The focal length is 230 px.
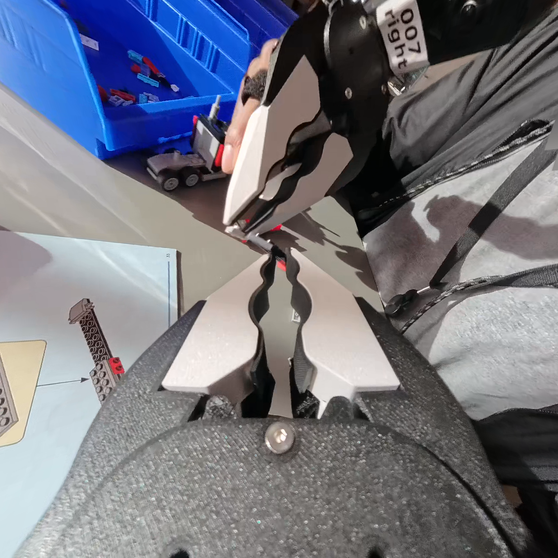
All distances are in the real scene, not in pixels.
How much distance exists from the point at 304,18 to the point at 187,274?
0.181 meters

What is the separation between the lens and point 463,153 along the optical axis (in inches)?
11.60

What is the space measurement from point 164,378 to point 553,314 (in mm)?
283

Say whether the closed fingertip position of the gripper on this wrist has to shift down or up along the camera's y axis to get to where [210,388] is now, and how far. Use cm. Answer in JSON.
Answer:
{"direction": "down", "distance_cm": 4.6}

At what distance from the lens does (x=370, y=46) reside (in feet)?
0.496

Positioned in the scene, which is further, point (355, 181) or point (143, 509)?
point (355, 181)

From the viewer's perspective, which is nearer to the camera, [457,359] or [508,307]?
[508,307]

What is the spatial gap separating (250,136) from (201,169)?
14.6 cm

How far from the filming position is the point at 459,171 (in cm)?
27.9

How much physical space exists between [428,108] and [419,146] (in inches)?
2.05

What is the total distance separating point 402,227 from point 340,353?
0.297 metres

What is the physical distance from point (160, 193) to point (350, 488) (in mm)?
260

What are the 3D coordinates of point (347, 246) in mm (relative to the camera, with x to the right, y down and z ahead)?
(101, -47, 345)

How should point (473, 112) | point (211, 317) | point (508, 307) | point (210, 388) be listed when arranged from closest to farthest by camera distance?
1. point (210, 388)
2. point (211, 317)
3. point (508, 307)
4. point (473, 112)

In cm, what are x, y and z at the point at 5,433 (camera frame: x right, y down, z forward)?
(-13.1, 7.4, 11.2)

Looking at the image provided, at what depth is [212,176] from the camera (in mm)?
268

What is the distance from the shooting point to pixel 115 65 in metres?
0.297

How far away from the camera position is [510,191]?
22.9 cm

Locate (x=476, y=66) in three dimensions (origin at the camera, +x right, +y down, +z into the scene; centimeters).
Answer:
(26.5, -28.7, 31.5)

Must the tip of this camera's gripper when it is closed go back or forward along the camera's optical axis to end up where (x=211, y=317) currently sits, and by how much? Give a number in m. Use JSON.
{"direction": "back", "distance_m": 0.066}

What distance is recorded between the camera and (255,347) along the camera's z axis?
0.075 metres

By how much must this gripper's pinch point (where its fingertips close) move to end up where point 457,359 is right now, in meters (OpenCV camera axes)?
(0.182, 0.099, 0.087)

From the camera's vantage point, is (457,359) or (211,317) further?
(457,359)

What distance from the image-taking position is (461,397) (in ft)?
0.781

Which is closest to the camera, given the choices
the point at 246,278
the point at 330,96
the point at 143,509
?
the point at 143,509

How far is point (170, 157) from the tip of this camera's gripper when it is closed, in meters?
0.168

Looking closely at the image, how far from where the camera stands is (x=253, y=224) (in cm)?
13.9
